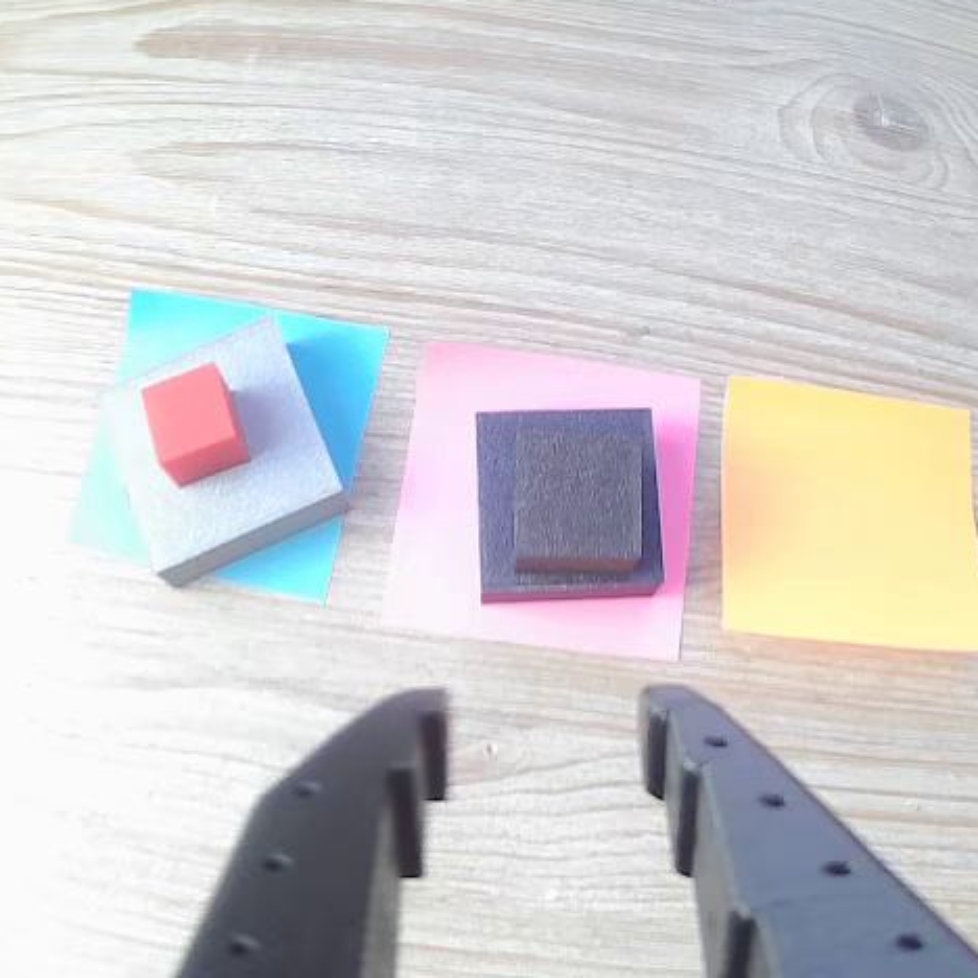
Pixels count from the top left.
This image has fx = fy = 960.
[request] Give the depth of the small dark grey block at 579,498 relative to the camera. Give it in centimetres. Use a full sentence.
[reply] The small dark grey block at 579,498 lies at roughly 31.2 cm from the camera.
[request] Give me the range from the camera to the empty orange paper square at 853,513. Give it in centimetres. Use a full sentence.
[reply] The depth of the empty orange paper square at 853,513 is 34.3 cm.
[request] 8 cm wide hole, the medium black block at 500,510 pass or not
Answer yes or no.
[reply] Yes
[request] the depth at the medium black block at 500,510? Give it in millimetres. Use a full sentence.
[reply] The distance from the camera to the medium black block at 500,510 is 319 mm.
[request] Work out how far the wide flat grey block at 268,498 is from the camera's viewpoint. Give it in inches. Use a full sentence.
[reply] The wide flat grey block at 268,498 sits 12.5 in from the camera.
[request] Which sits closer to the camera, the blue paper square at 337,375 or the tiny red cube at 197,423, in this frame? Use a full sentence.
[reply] Between the blue paper square at 337,375 and the tiny red cube at 197,423, the lens is nearest to the tiny red cube.
